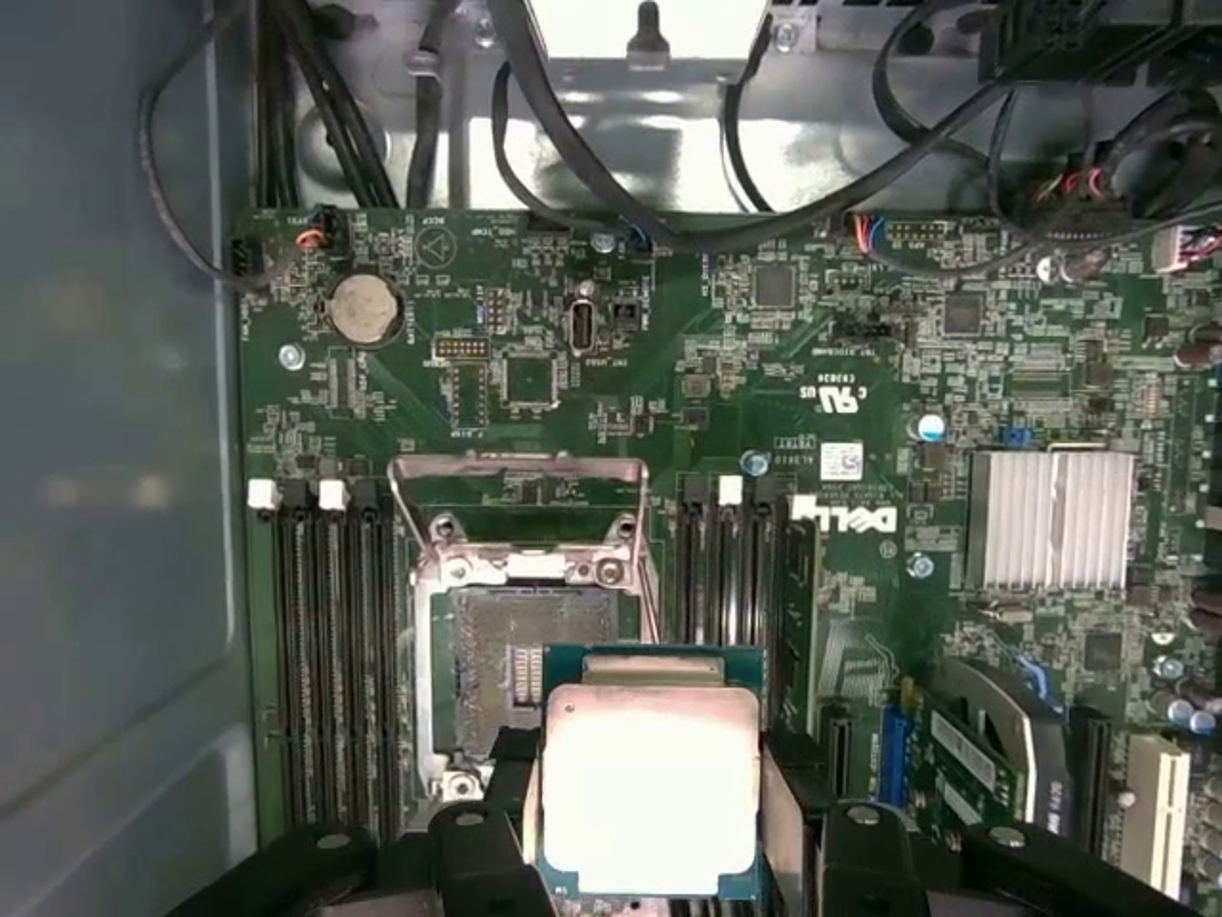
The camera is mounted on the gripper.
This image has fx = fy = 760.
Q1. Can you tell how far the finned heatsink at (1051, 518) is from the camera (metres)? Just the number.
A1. 0.231

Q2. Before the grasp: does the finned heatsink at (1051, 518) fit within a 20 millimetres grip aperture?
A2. nope

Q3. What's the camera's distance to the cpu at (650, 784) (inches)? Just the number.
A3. 5.7

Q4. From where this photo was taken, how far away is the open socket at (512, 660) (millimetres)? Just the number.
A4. 237

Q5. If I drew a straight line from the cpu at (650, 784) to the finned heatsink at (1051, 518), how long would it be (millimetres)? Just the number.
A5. 161

